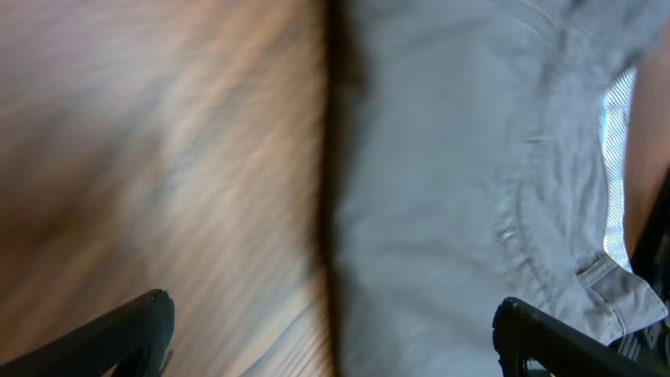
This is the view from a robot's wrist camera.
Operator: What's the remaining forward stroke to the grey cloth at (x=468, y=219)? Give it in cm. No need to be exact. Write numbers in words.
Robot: Twelve centimetres.
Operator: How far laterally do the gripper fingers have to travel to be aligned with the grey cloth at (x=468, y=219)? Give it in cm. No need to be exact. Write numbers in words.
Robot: Nine centimetres right.
